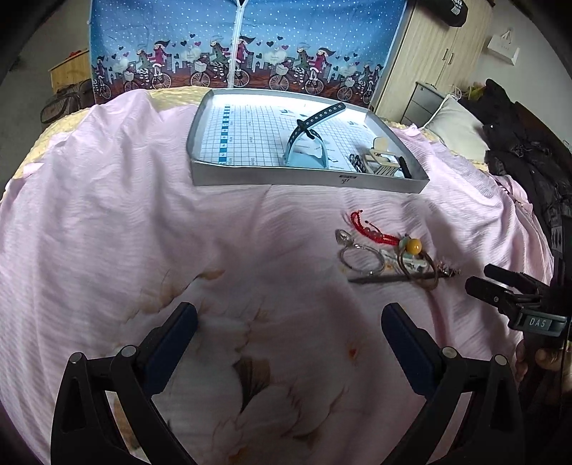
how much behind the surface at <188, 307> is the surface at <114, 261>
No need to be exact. Approx. 31 mm
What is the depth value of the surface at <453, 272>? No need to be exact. Approx. 211 mm
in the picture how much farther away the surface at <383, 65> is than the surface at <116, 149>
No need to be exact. Approx. 635 mm
